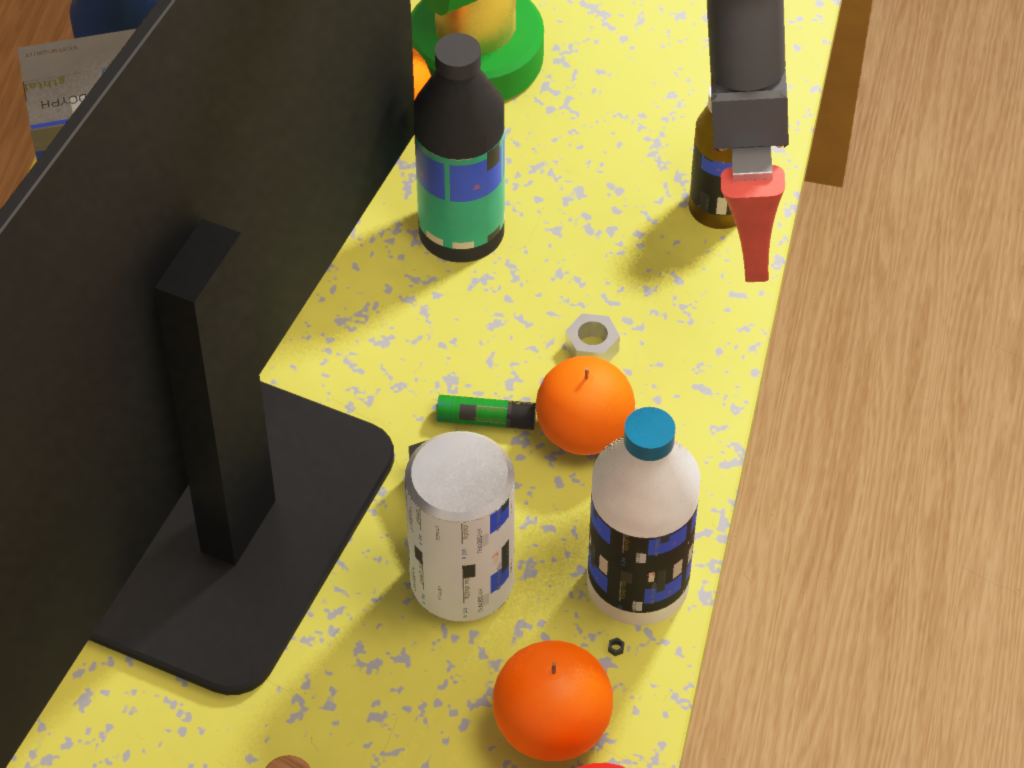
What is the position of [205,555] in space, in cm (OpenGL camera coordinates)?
(-19.5, -10.9, -164.6)

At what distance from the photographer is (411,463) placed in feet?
5.096

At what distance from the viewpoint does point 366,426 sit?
170.6cm

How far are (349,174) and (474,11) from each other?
0.227m

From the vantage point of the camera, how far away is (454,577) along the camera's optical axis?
1582mm

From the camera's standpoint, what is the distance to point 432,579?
1593 mm

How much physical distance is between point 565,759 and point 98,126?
0.495 meters

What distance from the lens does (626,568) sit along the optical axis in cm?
157.7

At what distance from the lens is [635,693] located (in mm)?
1598

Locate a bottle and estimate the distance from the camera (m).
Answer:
(460, 155), 1.712 m

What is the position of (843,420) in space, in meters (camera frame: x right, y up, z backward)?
(0.343, -0.038, -2.676)

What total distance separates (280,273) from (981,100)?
4.974 ft

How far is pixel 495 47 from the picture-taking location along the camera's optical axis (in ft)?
6.140

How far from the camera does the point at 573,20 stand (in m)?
1.941

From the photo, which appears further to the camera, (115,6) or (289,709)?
(115,6)

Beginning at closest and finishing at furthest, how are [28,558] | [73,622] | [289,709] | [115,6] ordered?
[28,558] → [73,622] → [289,709] → [115,6]

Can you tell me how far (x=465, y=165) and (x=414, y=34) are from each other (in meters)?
0.201

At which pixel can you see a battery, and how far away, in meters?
(486,412), 1.705 meters

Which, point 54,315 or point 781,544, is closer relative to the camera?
point 54,315
